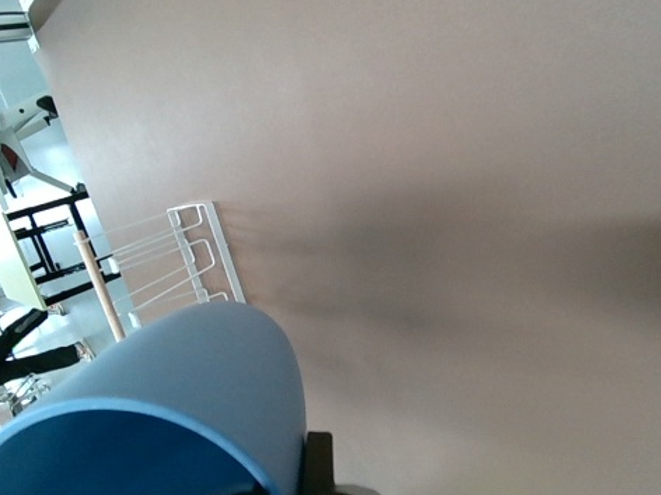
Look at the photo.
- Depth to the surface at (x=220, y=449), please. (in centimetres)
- 18.7 cm
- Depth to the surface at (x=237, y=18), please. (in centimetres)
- 60.5 cm
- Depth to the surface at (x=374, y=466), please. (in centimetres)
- 71.8 cm
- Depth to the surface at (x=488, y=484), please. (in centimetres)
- 56.4 cm
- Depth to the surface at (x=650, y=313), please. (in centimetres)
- 37.6 cm
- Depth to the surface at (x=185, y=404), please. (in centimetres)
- 11.1 cm
